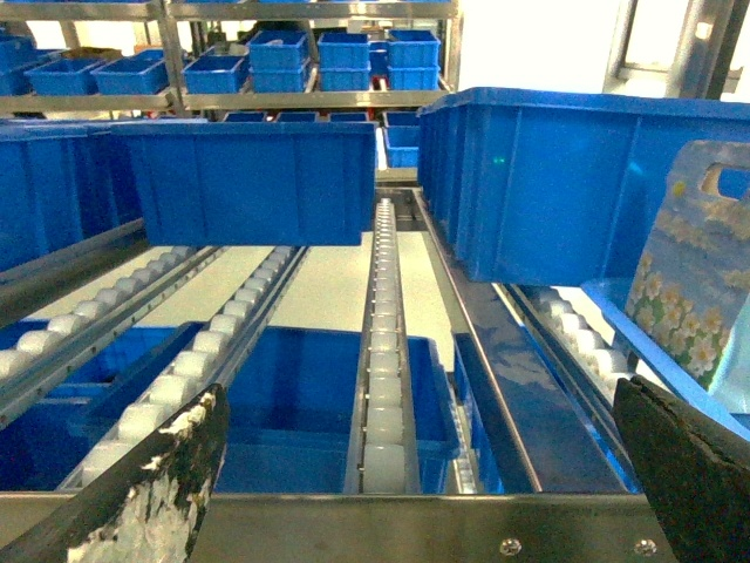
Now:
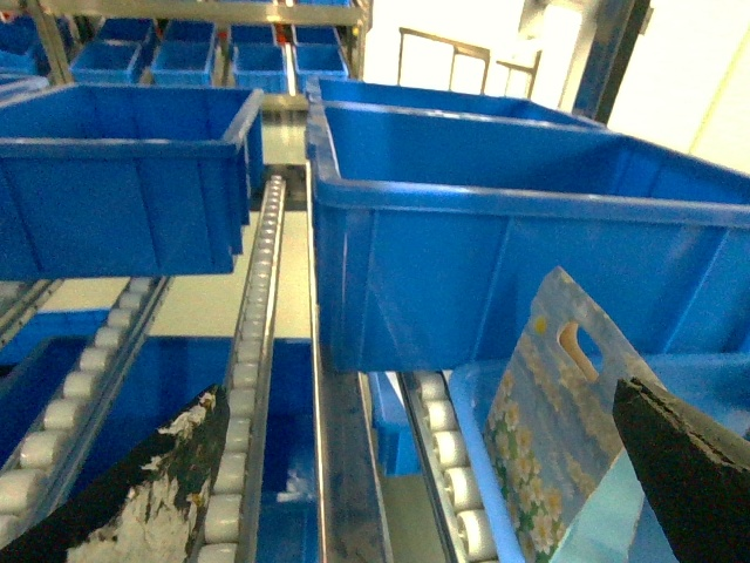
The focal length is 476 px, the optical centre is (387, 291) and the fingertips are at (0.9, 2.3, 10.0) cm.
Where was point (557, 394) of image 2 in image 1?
[703, 234]
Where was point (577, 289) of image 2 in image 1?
[714, 143]
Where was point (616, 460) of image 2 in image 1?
out of view
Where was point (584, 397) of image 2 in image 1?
[735, 214]
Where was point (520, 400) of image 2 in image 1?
[662, 266]
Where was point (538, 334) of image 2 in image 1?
[678, 196]
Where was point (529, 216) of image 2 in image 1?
[657, 115]
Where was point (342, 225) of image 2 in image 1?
[487, 125]
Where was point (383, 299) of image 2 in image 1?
[519, 206]
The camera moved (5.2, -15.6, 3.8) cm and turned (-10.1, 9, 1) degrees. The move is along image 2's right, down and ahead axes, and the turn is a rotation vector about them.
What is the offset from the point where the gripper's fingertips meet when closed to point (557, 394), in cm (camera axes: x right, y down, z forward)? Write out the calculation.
Match in image 1: (703, 234)
Lens distortion: small
Corrected for the turn = (703, 234) rotated by (10.1, -9, -1) degrees = (612, 150)
Parallax in y = 150 - 394 = -244 px
Pixels from centre = 150 - 291 = -141 px
Depth = (focal length × move down - pixels from centre × move ahead) / parallax = (476 × (-15.6) - (-141) × 3.8) / (-244) = (-7425.6 - (-535.8)) / (-244) = -6889.8 / (-244) = 28.2 cm
Right of the camera = (x - centre x) × depth / focal length = (557 - 387) × 28.2 / 476 = 10.1 cm
Down from the camera = (y - centre y) × depth / focal length = (394 - 291) × 28.2 / 476 = 6.1 cm
Offset = (right, down, depth) - fingertips = (10.1, 6.1, 28.2) - (0.9, 2.3, 10.0) = (9.2, 3.8, 18.2) cm
Between the fingers? no
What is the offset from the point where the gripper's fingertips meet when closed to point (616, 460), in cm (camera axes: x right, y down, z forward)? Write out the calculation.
Match in image 1: out of view, so can't triangulate
Estimated depth ≈ 22.1 cm
Right of the camera = (x - centre x) × depth / focal length = (616 - 387) × 22.1 / 476 = 10.6 cm
Down from the camera = (y - centre y) × depth / focal length = (460 - 291) × 22.1 / 476 = 7.8 cm
Offset = (right, down, depth) - fingertips = (10.6, 7.8, 22.1) - (0.9, 2.3, 10.0) = (9.7, 5.5, 12.1) cm
Between the fingers? no
